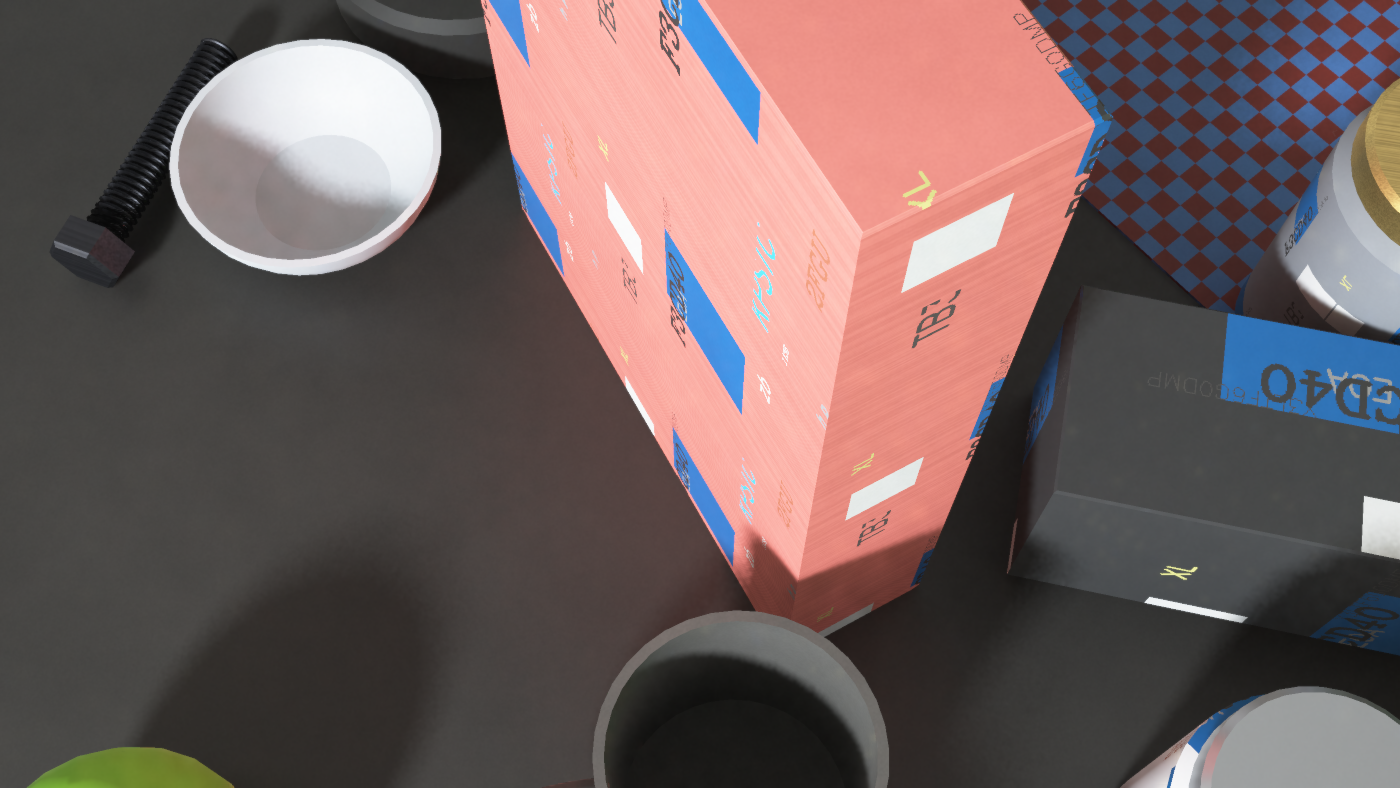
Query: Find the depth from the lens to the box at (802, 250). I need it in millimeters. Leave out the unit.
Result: 298
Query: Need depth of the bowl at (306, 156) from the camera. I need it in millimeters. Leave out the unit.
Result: 591
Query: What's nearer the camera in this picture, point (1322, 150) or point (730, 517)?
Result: point (730, 517)
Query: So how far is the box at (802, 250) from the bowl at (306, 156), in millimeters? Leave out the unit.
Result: 344
